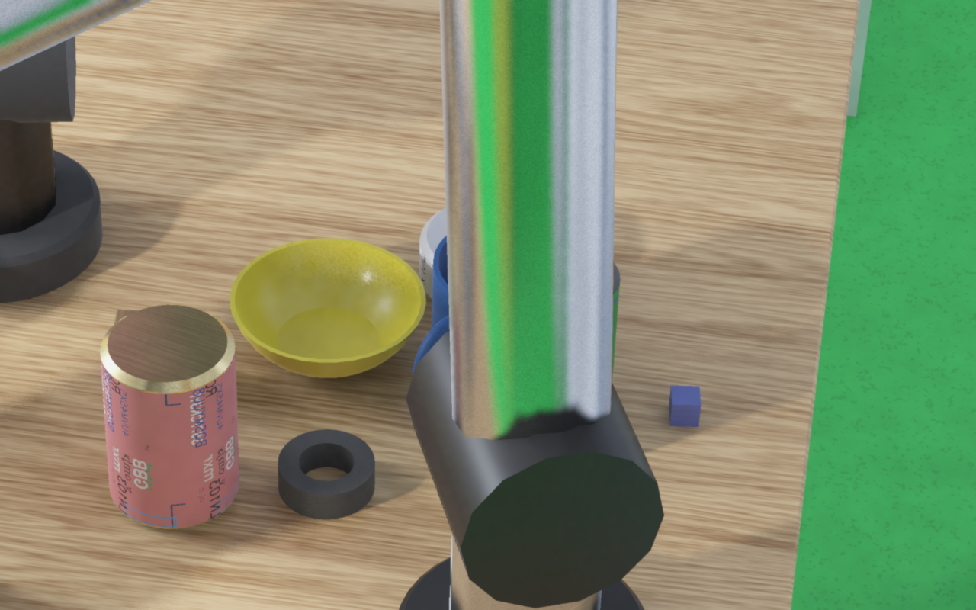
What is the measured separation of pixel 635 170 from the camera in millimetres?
1961

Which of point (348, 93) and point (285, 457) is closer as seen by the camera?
point (285, 457)

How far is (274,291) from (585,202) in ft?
1.622

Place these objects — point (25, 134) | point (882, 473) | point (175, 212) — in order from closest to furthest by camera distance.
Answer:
point (25, 134), point (175, 212), point (882, 473)

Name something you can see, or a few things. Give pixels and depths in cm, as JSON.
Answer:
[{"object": "can", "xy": [171, 415], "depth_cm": 162.8}]

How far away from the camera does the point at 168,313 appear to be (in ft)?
5.455

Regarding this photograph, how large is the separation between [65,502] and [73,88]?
0.868 ft

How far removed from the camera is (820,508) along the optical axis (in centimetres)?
286.6

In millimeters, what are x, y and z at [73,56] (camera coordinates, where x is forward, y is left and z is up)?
(1813, 251, 151)

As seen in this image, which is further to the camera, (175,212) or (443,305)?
(175,212)

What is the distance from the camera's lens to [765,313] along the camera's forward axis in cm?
185.2

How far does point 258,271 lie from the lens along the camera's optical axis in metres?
1.819

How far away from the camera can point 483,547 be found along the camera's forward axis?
146.2 cm

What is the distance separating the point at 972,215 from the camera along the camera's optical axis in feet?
10.592

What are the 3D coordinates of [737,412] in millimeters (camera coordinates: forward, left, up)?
(1779, -149, -64)

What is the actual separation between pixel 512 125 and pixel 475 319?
0.406 feet

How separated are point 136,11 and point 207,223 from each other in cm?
24.7

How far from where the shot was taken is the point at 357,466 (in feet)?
5.594
